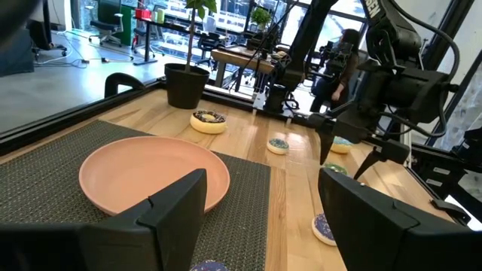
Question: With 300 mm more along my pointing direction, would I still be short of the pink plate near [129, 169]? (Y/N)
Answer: N

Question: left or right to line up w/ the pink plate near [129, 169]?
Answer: Left for the pink plate near [129, 169].

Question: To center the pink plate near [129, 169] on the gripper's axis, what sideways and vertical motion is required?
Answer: It's 175 mm to the left and 108 mm down.

